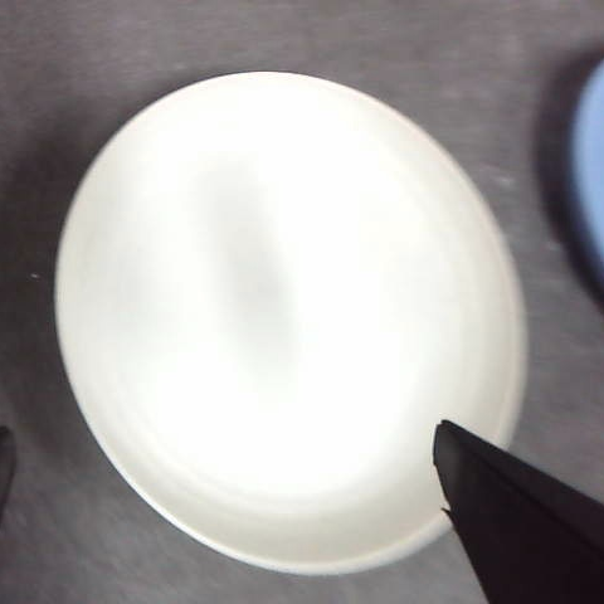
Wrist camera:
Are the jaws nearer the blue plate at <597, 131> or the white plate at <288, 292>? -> white plate
